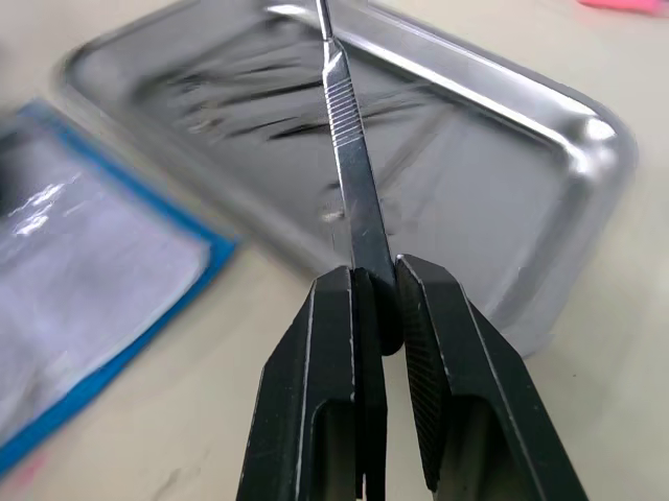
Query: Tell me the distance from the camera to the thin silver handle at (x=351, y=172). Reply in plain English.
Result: 0.116 m.
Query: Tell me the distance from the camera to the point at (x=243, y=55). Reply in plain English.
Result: 0.295 m.
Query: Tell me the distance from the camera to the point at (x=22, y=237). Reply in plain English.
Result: 0.204 m.
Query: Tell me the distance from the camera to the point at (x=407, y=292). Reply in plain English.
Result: 0.083 m.
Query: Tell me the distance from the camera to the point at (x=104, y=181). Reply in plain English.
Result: 0.228 m.
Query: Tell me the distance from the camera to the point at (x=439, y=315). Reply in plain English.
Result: 0.068 m.
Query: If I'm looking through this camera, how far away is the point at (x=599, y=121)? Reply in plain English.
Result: About 0.237 m.
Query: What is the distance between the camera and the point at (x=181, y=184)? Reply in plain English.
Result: It's roughly 0.233 m from the lens.
